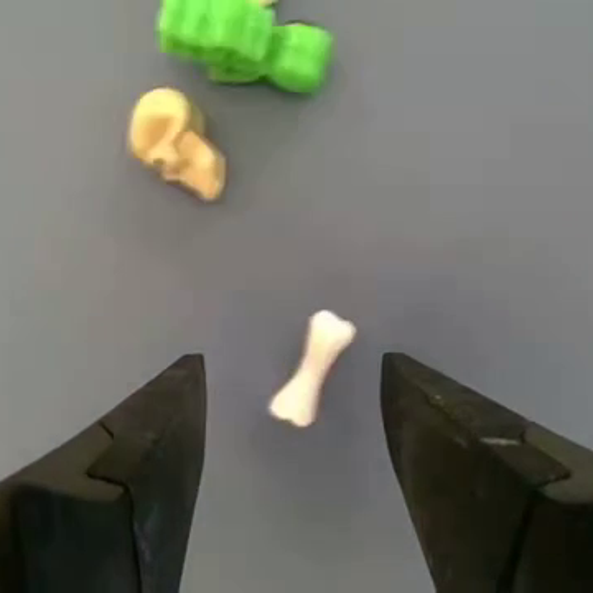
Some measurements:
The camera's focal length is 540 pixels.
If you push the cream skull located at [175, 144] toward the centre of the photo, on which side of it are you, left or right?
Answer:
left
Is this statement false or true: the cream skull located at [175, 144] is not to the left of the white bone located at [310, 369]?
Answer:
false
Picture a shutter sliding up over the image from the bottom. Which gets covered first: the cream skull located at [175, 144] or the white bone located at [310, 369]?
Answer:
the white bone
